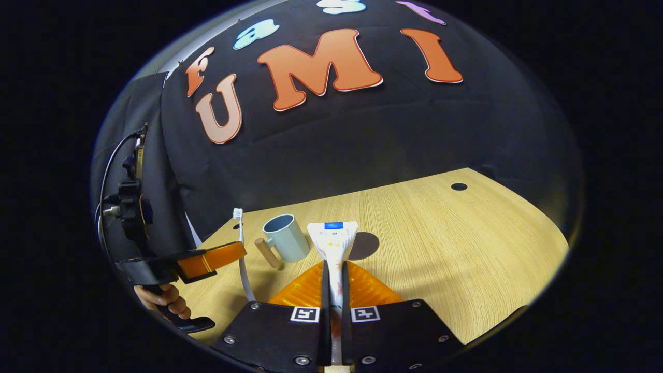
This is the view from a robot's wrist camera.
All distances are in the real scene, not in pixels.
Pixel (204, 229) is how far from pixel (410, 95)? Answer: 1.137 m
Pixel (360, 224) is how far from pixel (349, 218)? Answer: 0.044 m
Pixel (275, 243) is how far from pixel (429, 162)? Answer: 0.539 m
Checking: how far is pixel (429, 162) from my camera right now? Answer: 0.500 m
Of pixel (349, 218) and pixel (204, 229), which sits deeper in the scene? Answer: pixel (204, 229)
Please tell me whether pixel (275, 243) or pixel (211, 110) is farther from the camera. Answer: pixel (211, 110)
